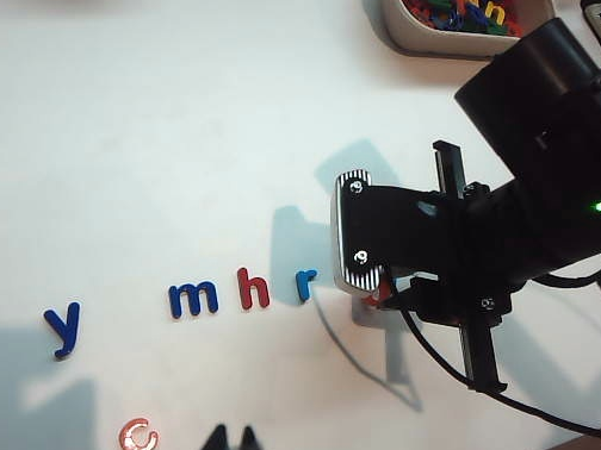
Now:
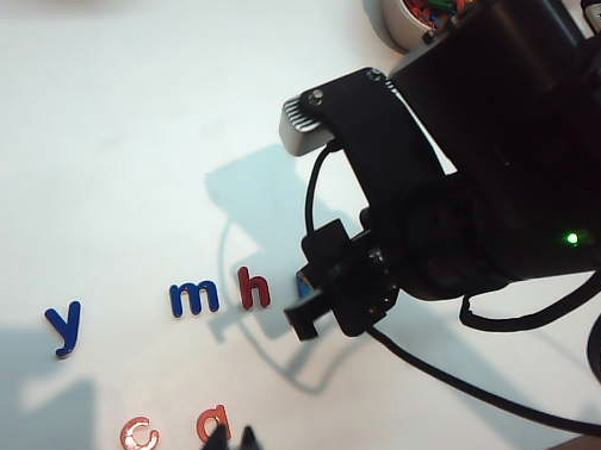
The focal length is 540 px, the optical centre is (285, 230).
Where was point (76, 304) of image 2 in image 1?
[76, 305]
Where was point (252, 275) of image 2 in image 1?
[251, 276]
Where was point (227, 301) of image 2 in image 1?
[226, 302]
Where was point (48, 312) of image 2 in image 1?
[47, 313]
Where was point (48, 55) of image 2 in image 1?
[47, 55]
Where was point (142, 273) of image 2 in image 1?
[141, 274]
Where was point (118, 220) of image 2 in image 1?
[117, 221]
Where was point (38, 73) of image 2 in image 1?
[38, 73]
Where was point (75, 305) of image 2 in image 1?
[74, 306]
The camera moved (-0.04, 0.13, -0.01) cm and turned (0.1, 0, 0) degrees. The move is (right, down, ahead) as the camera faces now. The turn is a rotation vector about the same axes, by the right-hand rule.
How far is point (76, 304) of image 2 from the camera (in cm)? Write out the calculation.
Match in image 1: (76, 305)
Lens distortion: small
Without the rotation = (76, 305) rotated by (-0.1, 0, 0) degrees = (76, 306)
Disparity in y = 306 - 304 = 2 px, too small to triangulate
Estimated depth ≈ 37.0 cm
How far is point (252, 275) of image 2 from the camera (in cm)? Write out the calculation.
Match in image 1: (251, 276)
Lens distortion: small
Without the rotation = (251, 276) rotated by (-0.1, 0, 0) degrees = (251, 277)
Disparity in y = 277 - 275 = 2 px, too small to triangulate
Estimated depth ≈ 41.8 cm
